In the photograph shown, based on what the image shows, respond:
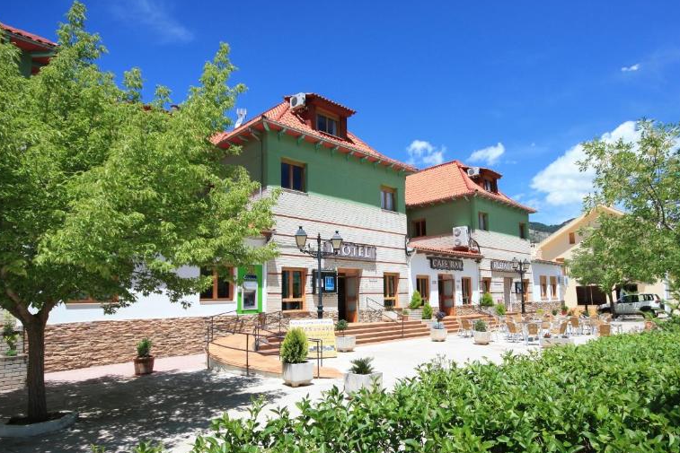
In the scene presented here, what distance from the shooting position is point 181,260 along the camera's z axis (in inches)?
283

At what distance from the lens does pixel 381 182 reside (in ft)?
70.5

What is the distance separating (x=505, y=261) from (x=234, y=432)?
26941mm

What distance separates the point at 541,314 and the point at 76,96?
958 inches

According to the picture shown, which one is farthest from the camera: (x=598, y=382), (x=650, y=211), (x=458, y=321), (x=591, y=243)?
(x=458, y=321)

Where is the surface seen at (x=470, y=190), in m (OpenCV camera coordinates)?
(7.92, -2.14, 25.00)

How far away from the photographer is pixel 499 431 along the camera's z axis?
8.57 ft

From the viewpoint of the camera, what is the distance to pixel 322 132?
1995 cm

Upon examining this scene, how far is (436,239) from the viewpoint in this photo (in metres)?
26.6

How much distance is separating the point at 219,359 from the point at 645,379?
37.7ft

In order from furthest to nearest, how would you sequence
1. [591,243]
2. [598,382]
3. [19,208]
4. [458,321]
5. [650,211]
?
[458,321], [591,243], [650,211], [19,208], [598,382]

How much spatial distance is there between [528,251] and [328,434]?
30293 millimetres

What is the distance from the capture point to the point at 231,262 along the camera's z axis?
8534mm

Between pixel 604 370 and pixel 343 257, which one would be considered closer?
pixel 604 370

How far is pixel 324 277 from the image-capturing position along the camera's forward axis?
17894mm

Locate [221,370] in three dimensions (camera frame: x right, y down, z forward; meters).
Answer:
(-3.45, 4.26, 12.50)

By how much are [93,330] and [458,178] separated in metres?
21.2

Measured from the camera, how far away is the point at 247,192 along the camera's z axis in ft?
29.2

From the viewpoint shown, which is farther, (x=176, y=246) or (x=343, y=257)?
(x=343, y=257)

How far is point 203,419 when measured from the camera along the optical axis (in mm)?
7693

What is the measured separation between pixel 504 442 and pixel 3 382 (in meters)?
12.8

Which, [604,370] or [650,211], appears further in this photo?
[650,211]

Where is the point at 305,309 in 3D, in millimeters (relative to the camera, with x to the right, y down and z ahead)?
(-1353, 3461, 17277)
